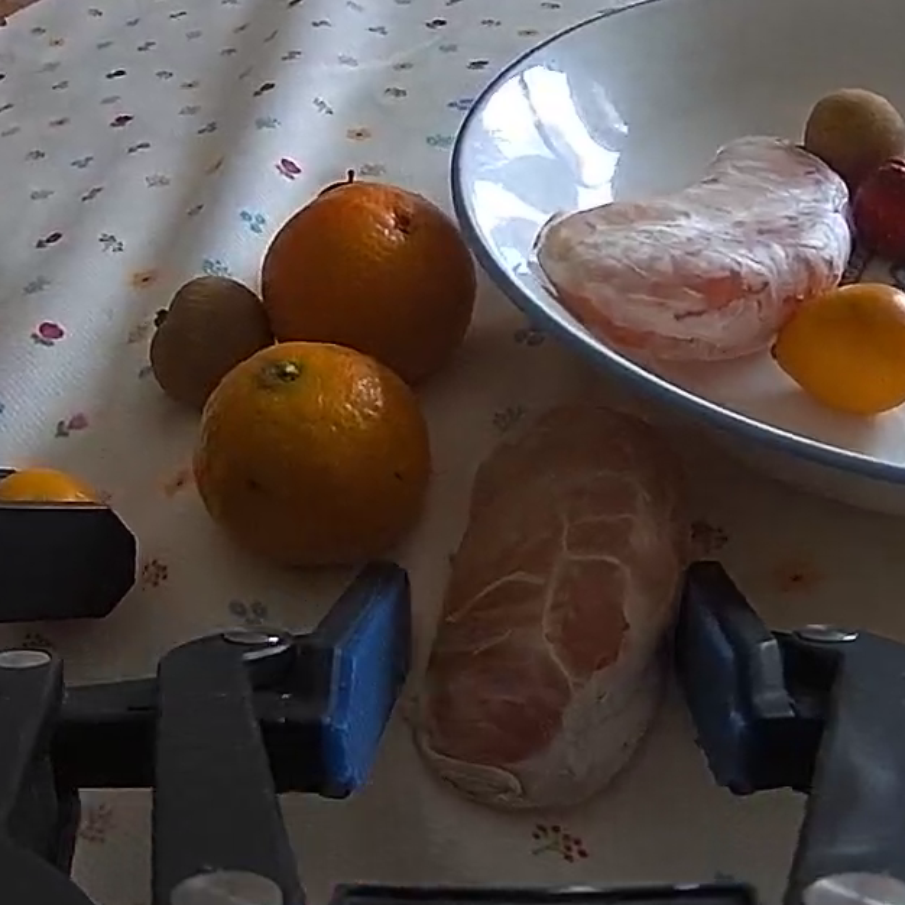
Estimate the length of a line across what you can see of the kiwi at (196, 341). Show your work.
True size ≈ 2.7 cm
Opposite edges: (155, 379), (252, 291)
Size in pixels = √((252 − 155)² + (379 − 291)²) = 131 px
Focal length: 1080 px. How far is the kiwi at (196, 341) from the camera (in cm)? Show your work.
Depth = focal length × true size / size in pixels = 1080 × 2.7 / 131 = 22.3 cm
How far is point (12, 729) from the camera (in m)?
0.07
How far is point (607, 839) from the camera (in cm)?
13.6
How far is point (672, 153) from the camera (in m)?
0.26
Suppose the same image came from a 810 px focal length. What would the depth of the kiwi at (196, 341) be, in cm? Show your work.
Depth = focal length × true size / size in pixels = 810 × 2.7 / 131 = 16.7 cm
